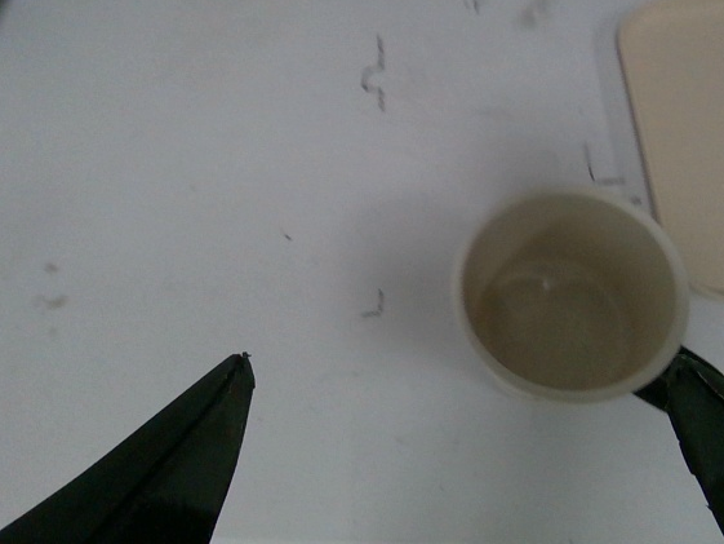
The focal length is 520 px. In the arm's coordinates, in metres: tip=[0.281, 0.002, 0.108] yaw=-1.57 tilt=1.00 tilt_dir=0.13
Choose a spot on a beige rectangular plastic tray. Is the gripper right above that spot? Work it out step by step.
Beige rectangular plastic tray: at (719, 65)
Spot straight below the gripper: (481, 442)
Error right in the picture ≈ 0.170 m
Error up in the picture ≈ 0.233 m
Picture right, in the arm's axes = (cos(yaw), sin(yaw)) = (cos(-1.57), sin(-1.57)) = (0.001, -1.000)
Picture up, in the arm's axes = (-sin(yaw), cos(yaw)) = (1.000, 0.001)
Move = error right × picture right + error up × picture up = 0.170 × (0.001, -1.000) + 0.233 × (1.000, 0.001) = (0.233, -0.170) m
New position = tip + move = (0.281, 0.002) + (0.233, -0.170) = (0.514, -0.168) m
Length of the move = √(0.233² + (-0.170)²) = 0.288 m
Lined up (within 0.02 m)? 0.288 ≥ 0.02, so no
